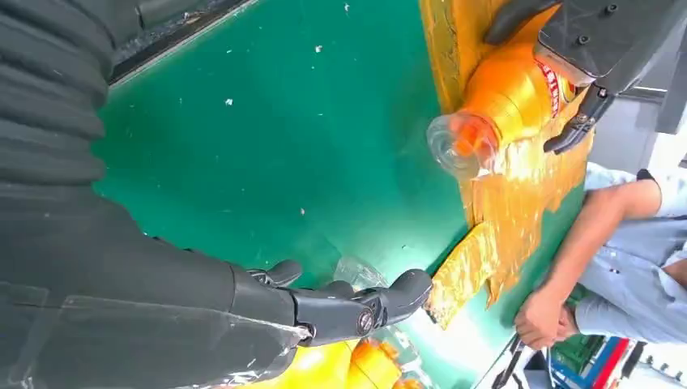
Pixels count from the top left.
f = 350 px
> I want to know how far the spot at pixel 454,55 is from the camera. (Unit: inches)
It's roughly 11.5 in from the lens.
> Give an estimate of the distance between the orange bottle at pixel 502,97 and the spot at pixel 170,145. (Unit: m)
Around 0.243 m, point to point.
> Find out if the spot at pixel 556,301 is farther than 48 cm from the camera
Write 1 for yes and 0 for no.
1
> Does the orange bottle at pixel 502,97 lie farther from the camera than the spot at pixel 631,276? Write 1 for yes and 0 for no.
0
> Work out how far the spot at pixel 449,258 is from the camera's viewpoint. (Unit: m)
Approximately 0.409 m.
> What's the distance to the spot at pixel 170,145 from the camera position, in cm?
I'd say 18.0 cm.
